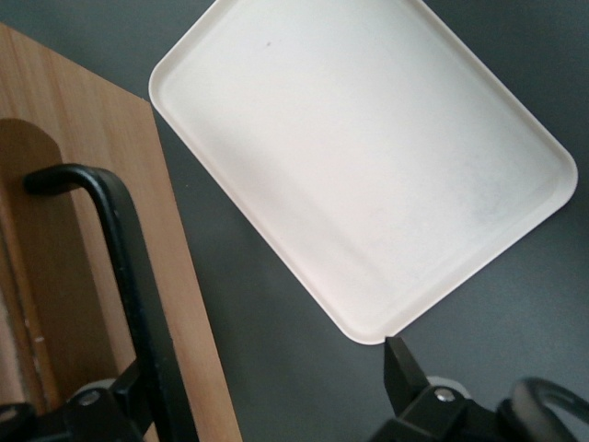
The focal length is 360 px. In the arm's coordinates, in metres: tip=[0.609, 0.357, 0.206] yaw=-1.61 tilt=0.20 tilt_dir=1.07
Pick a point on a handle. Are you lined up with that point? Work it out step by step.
Handle: pixel (129, 267)
Where the gripper would land: (328, 262)
Offset right in the image ≈ -0.036 m
Offset up in the image ≈ 0.042 m
Image right, in the arm's axes = (cos(yaw), sin(yaw)) = (cos(-1.61), sin(-1.61)) = (-0.039, -0.999)
Image up, in the arm's axes = (-sin(yaw), cos(yaw)) = (0.999, -0.039)
Move = offset right × image right + offset up × image up = -0.036 × (-0.039, -0.999) + 0.042 × (0.999, -0.039) = (0.043, 0.034) m
Goal = tip + move = (0.609, 0.357) + (0.043, 0.034) = (0.652, 0.391) m
Distance to move = √(0.043² + 0.034²) = 0.055 m
Lined up (within 0.02 m)? 0.055 ≥ 0.02, so no
